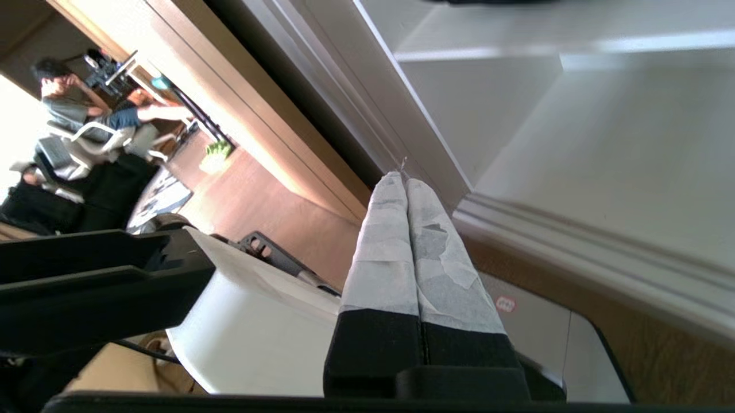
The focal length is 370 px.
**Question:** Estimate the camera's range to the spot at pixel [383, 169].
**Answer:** Approx. 950 mm

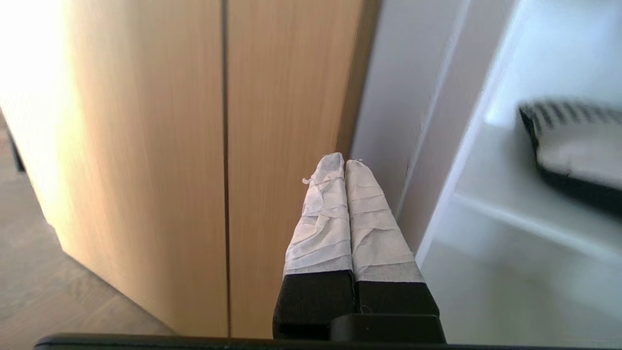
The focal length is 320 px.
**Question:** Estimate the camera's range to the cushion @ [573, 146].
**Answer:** Approx. 505 mm

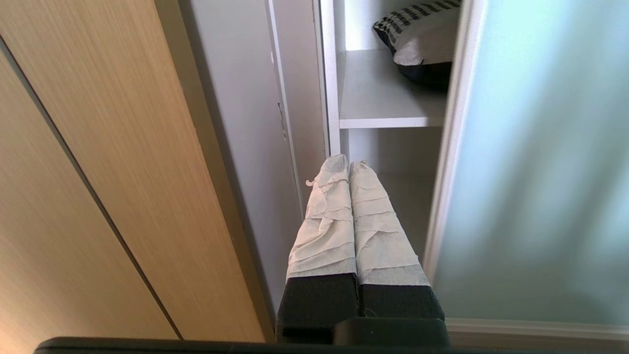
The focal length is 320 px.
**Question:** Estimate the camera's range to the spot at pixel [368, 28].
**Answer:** Approx. 797 mm

